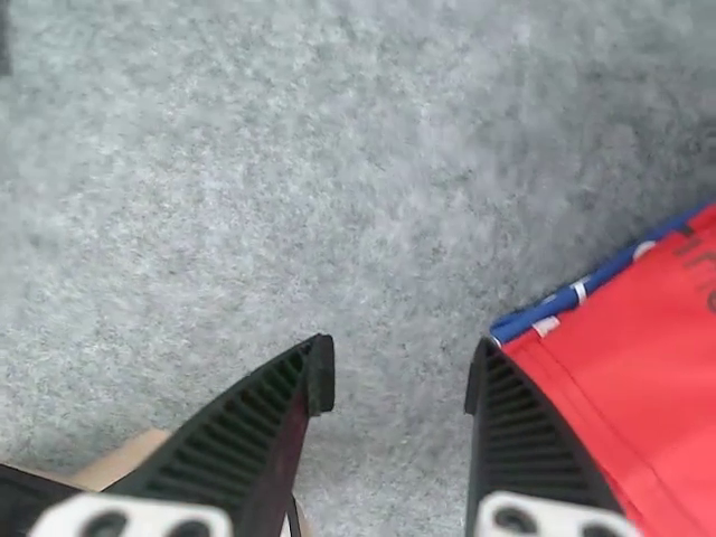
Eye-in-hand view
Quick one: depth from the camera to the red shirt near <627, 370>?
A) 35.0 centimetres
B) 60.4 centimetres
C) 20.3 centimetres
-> C
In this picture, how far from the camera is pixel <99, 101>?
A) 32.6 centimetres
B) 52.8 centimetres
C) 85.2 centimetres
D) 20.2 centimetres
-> D
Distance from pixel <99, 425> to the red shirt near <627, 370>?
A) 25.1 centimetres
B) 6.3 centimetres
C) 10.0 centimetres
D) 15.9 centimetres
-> A
